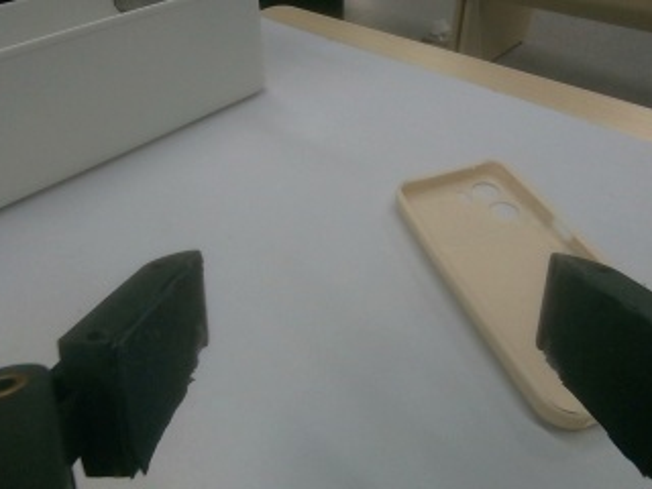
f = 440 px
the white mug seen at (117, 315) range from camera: Not in view.
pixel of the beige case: (498, 265)
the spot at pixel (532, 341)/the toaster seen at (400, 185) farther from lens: Not found.
